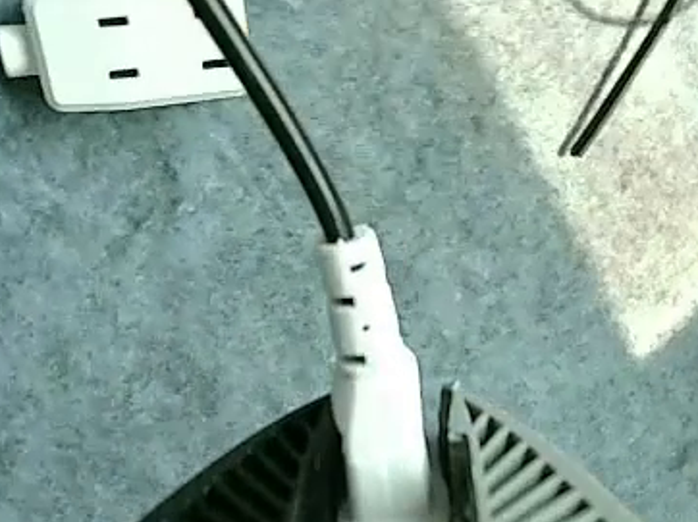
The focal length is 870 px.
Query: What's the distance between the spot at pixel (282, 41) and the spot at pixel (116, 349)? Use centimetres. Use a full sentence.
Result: The real-world distance between the spot at pixel (282, 41) and the spot at pixel (116, 349) is approximately 10.4 cm.
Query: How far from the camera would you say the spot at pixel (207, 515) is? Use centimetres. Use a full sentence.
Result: Relative to the camera, the spot at pixel (207, 515) sits at a depth of 10.0 cm.
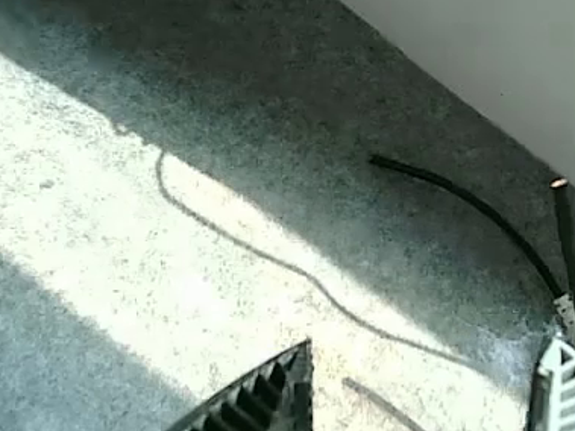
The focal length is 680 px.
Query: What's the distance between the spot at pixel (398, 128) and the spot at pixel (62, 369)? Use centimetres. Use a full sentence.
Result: The real-world distance between the spot at pixel (398, 128) and the spot at pixel (62, 369) is approximately 21.2 cm.
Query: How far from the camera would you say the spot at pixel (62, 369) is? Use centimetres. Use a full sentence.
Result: Relative to the camera, the spot at pixel (62, 369) sits at a depth of 29.7 cm.
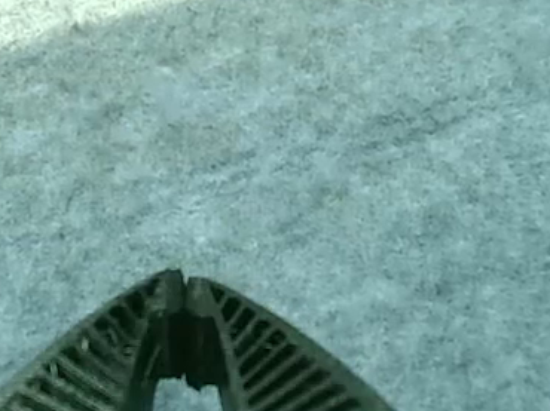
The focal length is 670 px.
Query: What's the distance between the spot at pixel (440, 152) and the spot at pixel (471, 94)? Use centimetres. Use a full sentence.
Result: The real-world distance between the spot at pixel (440, 152) and the spot at pixel (471, 94) is approximately 2.0 cm.
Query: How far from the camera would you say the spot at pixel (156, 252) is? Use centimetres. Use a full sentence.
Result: Relative to the camera, the spot at pixel (156, 252) sits at a depth of 18.2 cm.
